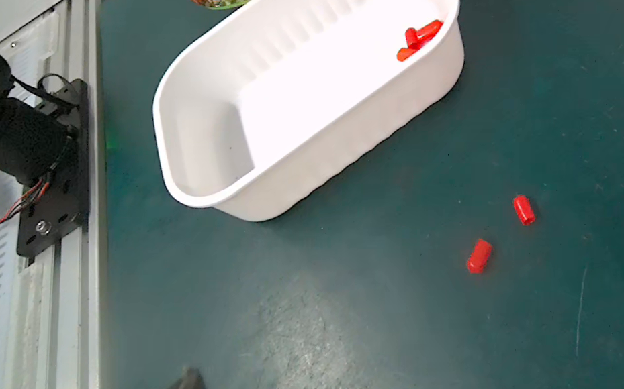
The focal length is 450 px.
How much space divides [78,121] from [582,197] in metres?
0.527

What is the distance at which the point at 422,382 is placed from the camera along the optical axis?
27.6cm

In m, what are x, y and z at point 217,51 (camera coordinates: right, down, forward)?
(-0.081, -0.123, 0.434)

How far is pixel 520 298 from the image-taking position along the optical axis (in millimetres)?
264

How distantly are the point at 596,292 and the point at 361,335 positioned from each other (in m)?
0.150

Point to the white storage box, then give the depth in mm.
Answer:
(340,159), 356 mm

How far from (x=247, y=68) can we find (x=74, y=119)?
23.4 cm

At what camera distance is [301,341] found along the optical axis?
12.97 inches

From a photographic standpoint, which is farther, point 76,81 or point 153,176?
point 76,81

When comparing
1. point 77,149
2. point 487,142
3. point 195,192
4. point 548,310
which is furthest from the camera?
point 77,149

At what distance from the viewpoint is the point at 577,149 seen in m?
0.279

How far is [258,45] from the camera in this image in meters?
0.438

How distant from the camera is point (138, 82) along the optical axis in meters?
0.576

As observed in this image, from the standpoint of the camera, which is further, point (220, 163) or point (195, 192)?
point (220, 163)

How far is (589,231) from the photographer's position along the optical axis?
0.840ft

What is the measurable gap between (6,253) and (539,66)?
537 mm

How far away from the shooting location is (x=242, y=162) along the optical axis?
1.409 ft

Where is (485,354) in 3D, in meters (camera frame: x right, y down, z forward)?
(0.104, 0.089, 0.263)
